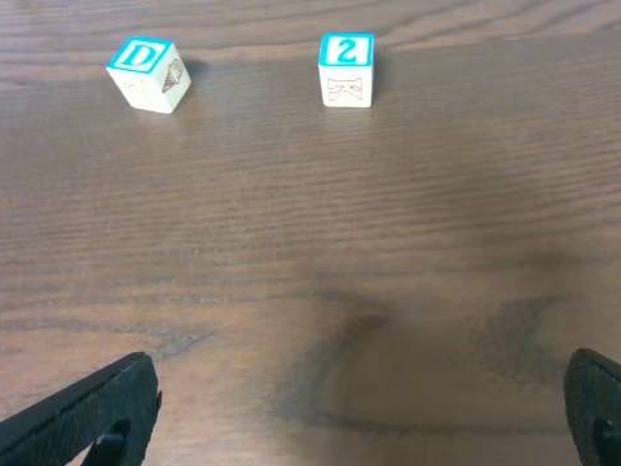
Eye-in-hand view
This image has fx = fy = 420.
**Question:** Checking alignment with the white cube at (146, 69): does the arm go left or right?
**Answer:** left

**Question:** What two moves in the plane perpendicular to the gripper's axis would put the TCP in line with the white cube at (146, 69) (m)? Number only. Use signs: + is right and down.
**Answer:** -0.119, -0.056

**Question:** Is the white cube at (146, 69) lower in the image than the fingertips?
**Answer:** no

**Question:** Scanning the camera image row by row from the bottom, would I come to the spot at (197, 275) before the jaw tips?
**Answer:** no

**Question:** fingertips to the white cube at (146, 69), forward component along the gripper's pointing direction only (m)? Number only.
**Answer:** 0.181

